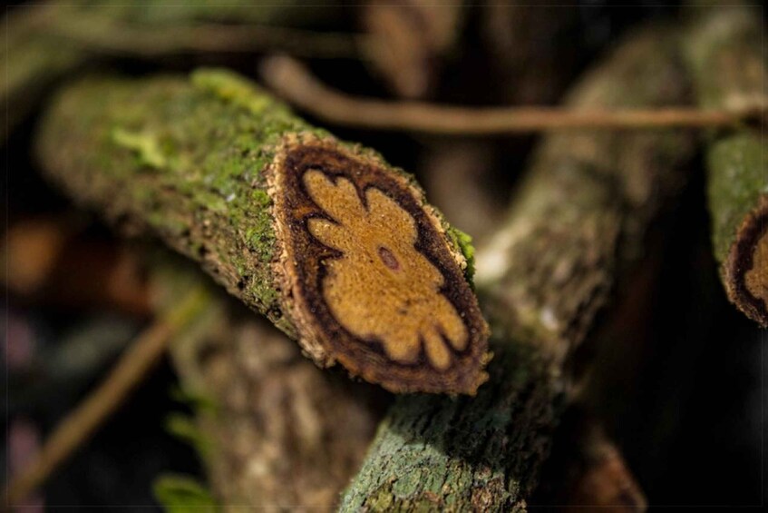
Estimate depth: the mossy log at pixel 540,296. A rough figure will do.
363 mm
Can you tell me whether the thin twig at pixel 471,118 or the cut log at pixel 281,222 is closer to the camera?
The cut log
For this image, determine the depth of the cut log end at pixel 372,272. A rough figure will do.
265 mm
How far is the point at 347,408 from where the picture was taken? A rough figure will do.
395 mm
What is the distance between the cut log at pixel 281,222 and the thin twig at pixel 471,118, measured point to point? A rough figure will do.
160 mm
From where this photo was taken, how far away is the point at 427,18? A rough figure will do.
455 mm
